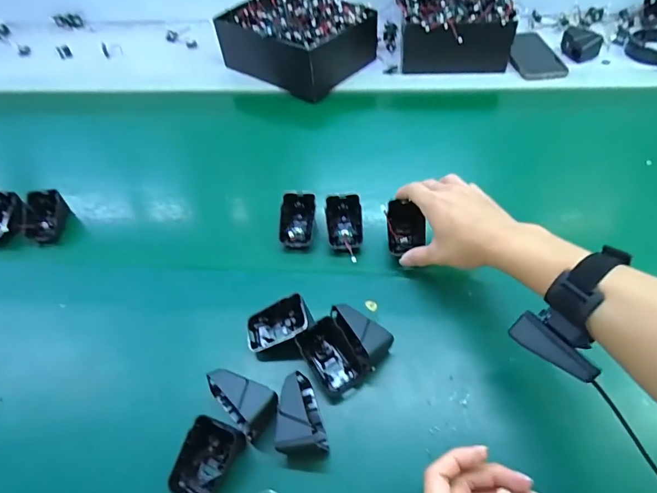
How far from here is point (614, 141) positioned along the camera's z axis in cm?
113.3

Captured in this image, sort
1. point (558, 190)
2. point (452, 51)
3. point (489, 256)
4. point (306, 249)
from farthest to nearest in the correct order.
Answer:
point (558, 190) > point (452, 51) > point (306, 249) > point (489, 256)

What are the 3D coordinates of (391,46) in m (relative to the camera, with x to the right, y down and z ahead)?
(0.121, -0.379, 0.817)

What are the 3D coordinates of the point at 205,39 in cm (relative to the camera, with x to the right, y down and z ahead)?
(-25.2, -42.3, 89.0)

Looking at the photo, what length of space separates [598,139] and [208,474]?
4.184 feet

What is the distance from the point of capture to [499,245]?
0.359 metres

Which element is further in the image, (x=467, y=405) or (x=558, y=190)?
(x=558, y=190)

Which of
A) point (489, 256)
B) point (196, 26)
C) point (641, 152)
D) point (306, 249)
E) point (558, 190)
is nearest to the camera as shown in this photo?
point (489, 256)

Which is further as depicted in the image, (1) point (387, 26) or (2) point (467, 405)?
(1) point (387, 26)

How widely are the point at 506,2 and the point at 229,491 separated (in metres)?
0.822

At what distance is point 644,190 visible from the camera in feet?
3.733

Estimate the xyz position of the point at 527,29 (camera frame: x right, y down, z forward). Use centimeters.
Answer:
(40.2, -43.5, 85.4)

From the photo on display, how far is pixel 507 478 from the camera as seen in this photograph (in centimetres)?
30.2

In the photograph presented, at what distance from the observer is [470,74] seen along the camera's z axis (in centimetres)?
76.2

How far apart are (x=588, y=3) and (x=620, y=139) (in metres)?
0.440

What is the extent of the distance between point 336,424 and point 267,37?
0.597 meters

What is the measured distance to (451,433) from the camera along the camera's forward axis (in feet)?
1.205

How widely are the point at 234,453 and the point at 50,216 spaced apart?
1.346 ft

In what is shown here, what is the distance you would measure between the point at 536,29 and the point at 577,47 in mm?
145

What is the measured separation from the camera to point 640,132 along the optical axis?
1.068 metres

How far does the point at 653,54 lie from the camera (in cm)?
73.7

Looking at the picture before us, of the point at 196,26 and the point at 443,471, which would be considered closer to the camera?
the point at 443,471

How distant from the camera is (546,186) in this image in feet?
4.452
